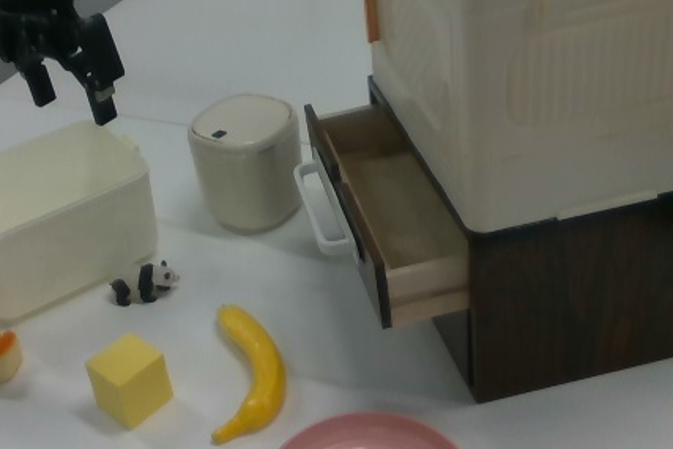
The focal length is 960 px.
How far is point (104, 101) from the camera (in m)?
0.86
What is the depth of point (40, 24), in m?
0.85
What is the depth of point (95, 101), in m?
0.86
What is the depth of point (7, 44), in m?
0.90
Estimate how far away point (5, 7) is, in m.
0.82
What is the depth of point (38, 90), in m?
0.92
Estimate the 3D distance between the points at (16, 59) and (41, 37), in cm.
8.6
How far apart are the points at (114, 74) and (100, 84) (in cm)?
1.5
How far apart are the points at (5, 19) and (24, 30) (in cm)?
5.0
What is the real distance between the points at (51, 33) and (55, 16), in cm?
2.2
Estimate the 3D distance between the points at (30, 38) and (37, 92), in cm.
7.3
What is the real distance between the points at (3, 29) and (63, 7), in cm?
10.1
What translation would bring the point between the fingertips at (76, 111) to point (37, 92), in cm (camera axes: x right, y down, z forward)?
-4.1, -1.9, 1.4
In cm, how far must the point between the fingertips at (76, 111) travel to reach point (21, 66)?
6.6
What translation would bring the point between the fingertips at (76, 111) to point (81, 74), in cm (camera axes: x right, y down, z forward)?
1.7, -2.6, -6.4
